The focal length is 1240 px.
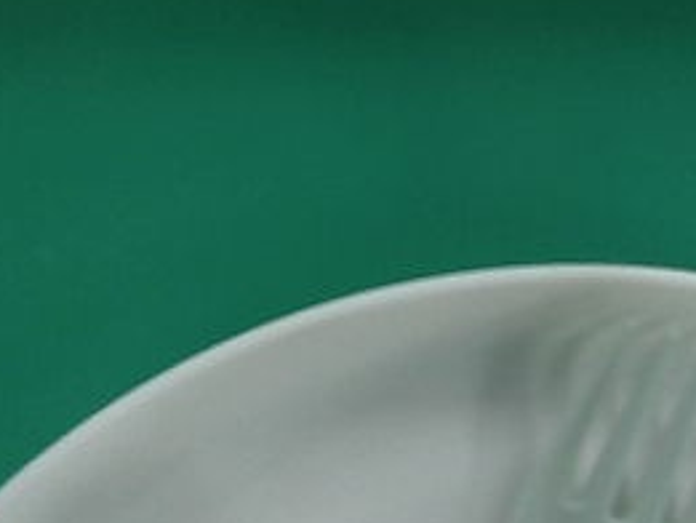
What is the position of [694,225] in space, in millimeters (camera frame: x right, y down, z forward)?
(44, -5, 154)

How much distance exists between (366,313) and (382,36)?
40mm

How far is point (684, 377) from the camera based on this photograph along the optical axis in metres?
0.14

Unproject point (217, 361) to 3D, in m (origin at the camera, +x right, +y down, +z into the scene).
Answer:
(-0.014, 0.011, 0.131)

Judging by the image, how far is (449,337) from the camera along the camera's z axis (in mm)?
139

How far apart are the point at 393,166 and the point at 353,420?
0.03 m

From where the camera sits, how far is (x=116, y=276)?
15.6 centimetres

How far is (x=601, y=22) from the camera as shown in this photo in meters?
0.15

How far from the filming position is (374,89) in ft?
0.51

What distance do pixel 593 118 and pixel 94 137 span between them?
0.204ft

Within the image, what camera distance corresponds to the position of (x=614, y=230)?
0.15 metres

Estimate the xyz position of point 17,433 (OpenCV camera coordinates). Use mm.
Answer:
(-41, 21, 156)

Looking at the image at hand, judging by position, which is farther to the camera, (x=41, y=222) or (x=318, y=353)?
(x=41, y=222)

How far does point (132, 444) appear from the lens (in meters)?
0.14

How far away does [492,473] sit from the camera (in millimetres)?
147

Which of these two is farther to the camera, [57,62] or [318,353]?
[57,62]

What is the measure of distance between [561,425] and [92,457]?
5.4cm

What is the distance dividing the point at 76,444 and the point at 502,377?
0.05 meters

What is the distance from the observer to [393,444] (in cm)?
14.6
